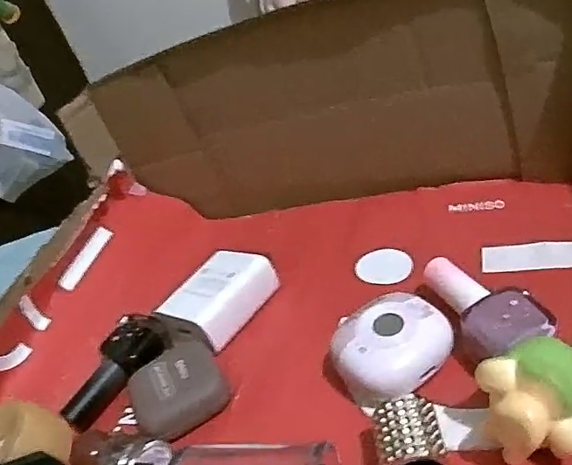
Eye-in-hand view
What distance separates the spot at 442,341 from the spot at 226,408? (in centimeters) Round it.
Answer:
11 cm
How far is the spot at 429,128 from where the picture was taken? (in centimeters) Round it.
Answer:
32 cm
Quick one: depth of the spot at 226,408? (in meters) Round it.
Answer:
0.24 m
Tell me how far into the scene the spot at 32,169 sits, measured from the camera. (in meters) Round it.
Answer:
1.16 m
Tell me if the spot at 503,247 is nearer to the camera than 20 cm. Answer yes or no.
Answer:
no
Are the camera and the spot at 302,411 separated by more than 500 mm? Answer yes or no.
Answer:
no
